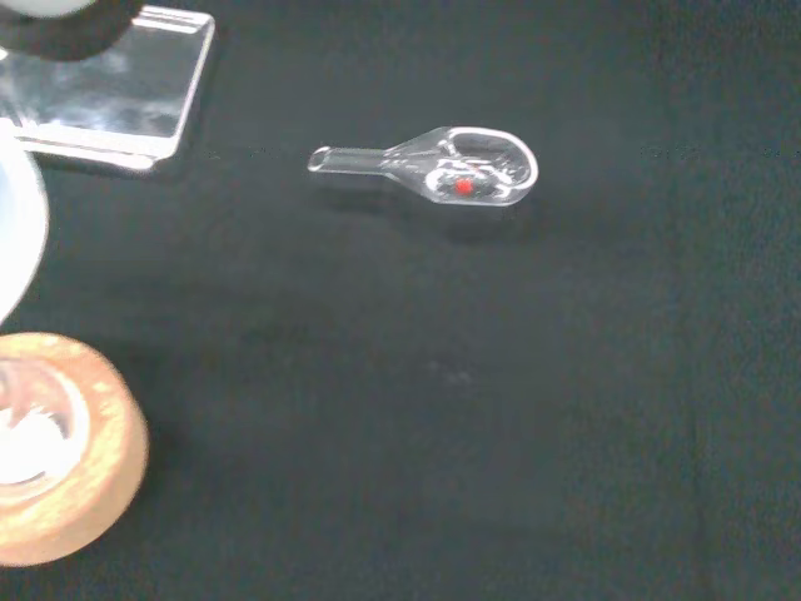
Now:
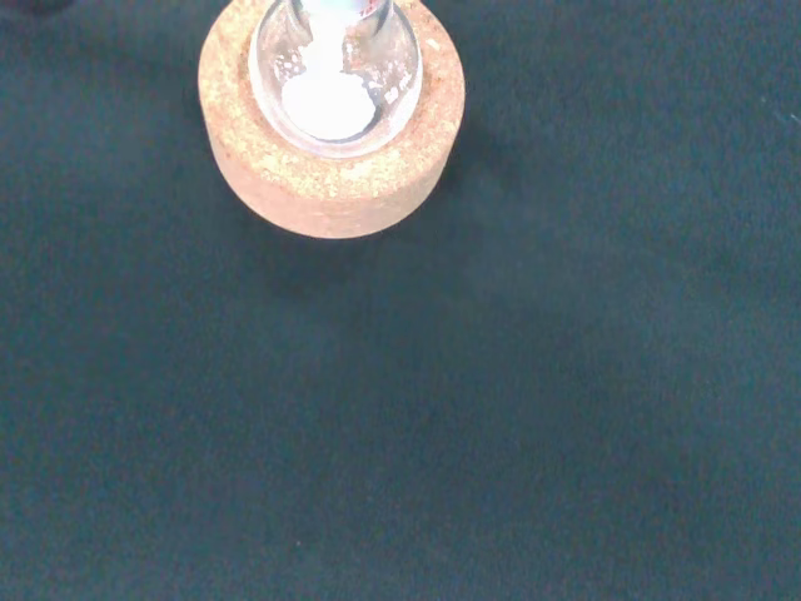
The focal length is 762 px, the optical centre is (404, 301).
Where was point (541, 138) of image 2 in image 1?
[235, 433]
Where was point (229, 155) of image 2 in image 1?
out of view
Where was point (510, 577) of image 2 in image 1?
out of view
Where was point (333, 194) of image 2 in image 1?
[5, 540]
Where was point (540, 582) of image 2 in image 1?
out of view
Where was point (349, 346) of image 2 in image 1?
out of view
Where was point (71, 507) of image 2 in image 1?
out of view
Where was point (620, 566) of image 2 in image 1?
out of view
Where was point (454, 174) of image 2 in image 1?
[153, 481]
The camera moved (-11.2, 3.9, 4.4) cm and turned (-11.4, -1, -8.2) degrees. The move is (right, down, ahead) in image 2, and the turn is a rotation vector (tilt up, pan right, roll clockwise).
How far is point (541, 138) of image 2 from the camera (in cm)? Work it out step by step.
In image 1: (235, 433)
Lens distortion: small
Without the rotation = (235, 433) rotated by (11.4, 1, 8.2) degrees = (245, 256)
Shift in x = 245 − 541 = -296 px
Pixels from centre = 245 − 404 = -159 px
Depth = (focal length × move right − pixels from centre × move ahead) ÷ shift = (762 × (-11.2) − (-159) × 4.4) ÷ (-296) = (-8534.4 − (-699.6)) ÷ (-296) = -7834.8 ÷ (-296) = 26.5 cm
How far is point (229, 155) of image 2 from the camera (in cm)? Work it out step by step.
In image 1: out of view, so can't triangulate
Depth ≈ 21.9 cm
